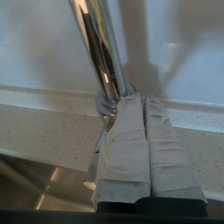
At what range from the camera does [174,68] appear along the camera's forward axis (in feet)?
0.77

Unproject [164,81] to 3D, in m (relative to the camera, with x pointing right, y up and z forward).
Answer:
(0.067, 0.039, 0.252)

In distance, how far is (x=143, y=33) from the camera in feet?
0.70

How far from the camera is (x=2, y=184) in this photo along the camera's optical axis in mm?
389

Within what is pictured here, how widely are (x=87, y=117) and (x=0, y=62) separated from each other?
0.16 m

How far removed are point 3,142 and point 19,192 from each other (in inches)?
5.70

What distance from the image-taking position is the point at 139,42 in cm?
22.2

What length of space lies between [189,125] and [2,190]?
1.189 feet

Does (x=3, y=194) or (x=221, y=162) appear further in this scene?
(x=3, y=194)

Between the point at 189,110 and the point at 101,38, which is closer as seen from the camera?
the point at 101,38

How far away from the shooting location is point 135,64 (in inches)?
9.70

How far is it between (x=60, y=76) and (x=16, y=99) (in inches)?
4.77

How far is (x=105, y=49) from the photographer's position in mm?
161

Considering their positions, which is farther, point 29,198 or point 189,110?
point 29,198

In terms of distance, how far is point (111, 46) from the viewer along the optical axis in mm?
161

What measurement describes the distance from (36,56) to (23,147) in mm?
147

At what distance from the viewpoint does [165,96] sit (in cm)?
27.1

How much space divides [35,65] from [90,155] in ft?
0.51

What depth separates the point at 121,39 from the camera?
0.23 metres

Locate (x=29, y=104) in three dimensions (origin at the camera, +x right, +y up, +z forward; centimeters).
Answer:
(-15.0, 1.3, 37.4)

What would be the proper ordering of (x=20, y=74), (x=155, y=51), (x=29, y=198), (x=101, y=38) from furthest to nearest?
(x=29, y=198) → (x=20, y=74) → (x=155, y=51) → (x=101, y=38)

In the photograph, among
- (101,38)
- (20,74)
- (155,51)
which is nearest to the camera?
(101,38)

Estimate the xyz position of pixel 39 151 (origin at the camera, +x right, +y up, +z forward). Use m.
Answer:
(-0.113, -0.061, 0.319)
